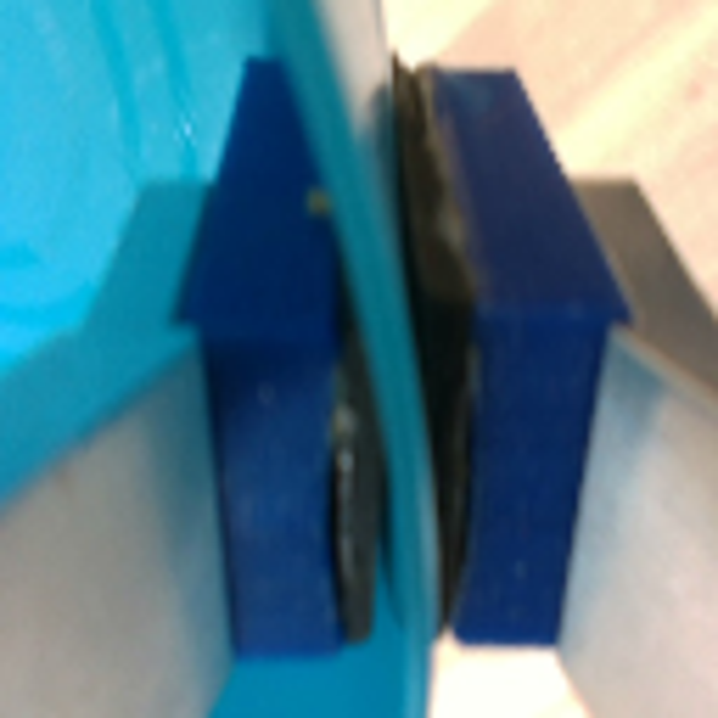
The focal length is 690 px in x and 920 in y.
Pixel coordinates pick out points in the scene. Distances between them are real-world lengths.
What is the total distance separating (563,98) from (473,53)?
3.9 cm

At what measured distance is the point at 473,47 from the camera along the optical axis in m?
0.257

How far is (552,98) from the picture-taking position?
0.269m

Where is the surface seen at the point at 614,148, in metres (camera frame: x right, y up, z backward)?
(0.102, 0.063, -0.281)

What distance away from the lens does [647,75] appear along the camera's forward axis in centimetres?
26.9

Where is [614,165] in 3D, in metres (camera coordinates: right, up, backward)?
(0.103, 0.058, -0.284)

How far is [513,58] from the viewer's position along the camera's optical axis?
0.261 meters

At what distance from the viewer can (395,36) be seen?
25.2 cm

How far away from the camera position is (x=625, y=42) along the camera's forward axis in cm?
26.2

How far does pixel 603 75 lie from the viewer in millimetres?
267

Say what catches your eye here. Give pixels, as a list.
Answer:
- bowl (114, 255)

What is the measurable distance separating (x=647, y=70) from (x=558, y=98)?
3.5cm

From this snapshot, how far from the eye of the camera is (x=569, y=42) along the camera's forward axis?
0.854 ft
